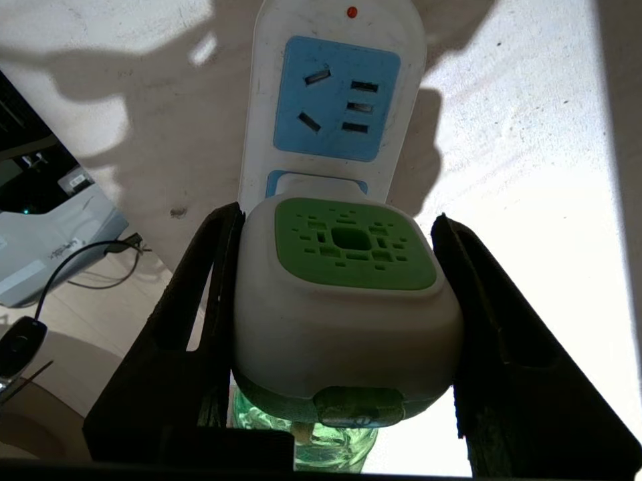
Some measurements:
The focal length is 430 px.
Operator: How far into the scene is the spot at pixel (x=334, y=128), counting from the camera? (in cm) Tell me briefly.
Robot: The spot at pixel (x=334, y=128) sits about 13.5 cm away.
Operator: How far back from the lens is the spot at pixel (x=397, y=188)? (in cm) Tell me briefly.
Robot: Maybe 18.7 cm.
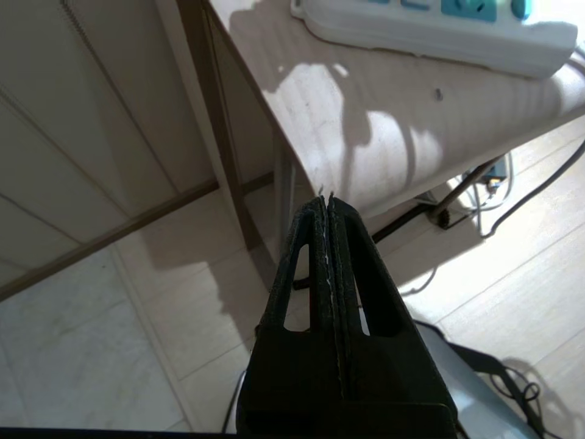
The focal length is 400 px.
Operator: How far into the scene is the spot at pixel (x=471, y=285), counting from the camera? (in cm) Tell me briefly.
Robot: The spot at pixel (x=471, y=285) sits about 104.6 cm away.
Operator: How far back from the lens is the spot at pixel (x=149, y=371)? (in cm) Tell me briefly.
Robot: Maybe 91.5 cm.
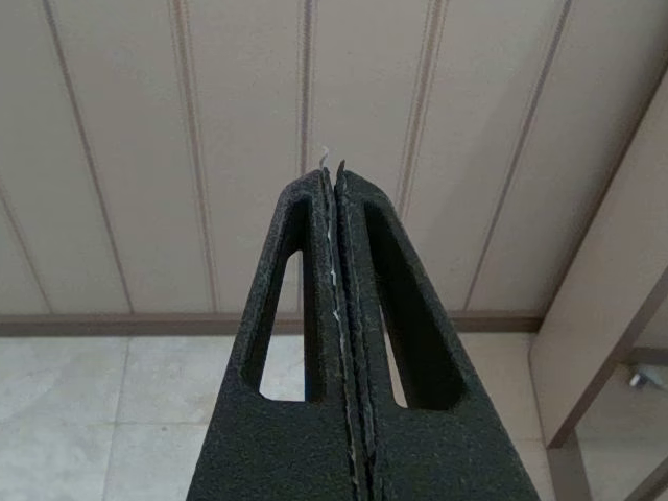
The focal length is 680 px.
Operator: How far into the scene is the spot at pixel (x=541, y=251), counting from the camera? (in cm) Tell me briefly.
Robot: The spot at pixel (x=541, y=251) sits about 95.4 cm away.
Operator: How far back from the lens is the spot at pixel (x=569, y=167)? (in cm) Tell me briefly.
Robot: Maybe 83.7 cm.
